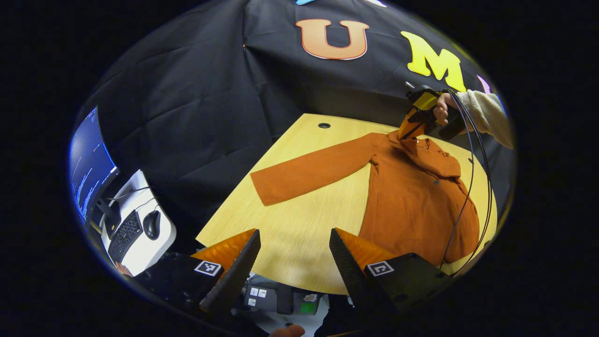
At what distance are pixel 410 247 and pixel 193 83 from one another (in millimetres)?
948

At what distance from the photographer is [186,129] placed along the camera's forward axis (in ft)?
1.74

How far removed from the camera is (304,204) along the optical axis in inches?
12.90

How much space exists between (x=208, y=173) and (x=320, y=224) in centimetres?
71.5

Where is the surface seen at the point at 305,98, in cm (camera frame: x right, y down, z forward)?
(4.1, -40.6, 65.1)

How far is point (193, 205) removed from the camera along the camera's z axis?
0.76m

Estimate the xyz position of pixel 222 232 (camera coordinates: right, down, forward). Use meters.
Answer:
(-0.160, 0.149, 0.268)

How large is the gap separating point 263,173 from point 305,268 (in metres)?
0.29

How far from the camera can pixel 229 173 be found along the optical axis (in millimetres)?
817

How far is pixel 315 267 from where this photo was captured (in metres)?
0.21

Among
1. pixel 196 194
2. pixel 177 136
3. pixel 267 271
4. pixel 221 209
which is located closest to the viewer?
pixel 267 271

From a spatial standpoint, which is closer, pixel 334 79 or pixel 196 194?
pixel 334 79

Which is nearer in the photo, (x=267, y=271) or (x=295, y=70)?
(x=267, y=271)

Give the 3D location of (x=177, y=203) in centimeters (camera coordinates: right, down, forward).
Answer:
(-73.9, 22.3, 67.8)

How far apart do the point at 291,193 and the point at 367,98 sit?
558mm

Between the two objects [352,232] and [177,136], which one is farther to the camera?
[177,136]

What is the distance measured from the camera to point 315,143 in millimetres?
512

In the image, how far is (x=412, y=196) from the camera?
300 mm

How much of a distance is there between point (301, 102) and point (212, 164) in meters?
0.60

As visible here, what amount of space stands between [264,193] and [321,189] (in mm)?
140

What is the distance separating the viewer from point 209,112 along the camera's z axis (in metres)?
0.57

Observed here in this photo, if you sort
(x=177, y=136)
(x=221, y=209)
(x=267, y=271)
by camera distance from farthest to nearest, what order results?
(x=177, y=136)
(x=221, y=209)
(x=267, y=271)

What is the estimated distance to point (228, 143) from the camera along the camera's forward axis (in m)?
0.73
